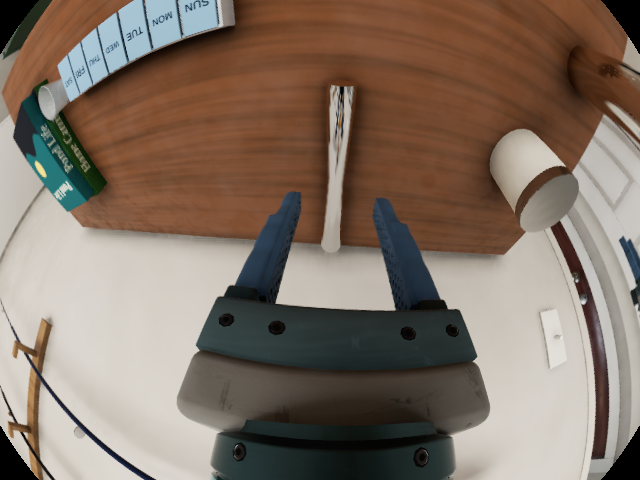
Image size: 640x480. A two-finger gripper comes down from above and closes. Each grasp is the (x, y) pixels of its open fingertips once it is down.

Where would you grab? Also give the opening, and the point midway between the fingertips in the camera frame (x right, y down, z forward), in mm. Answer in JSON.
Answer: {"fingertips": [[317, 180], [354, 182]], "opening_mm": 40, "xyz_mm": [17, -63, 234]}

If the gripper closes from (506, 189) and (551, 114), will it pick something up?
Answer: No

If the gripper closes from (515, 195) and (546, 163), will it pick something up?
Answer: No

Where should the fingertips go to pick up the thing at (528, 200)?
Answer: [[508, 209], [563, 158]]

